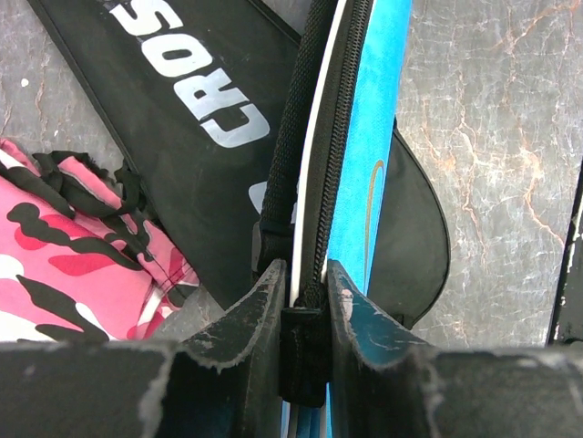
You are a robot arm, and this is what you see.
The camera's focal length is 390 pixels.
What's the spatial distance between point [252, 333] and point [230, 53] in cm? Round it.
Roughly 34 centimeters
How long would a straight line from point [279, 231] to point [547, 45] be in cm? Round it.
Roughly 40 centimeters
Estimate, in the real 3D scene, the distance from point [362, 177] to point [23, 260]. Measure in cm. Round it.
Roughly 31 centimeters
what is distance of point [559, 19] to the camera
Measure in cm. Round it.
Roughly 38 centimeters
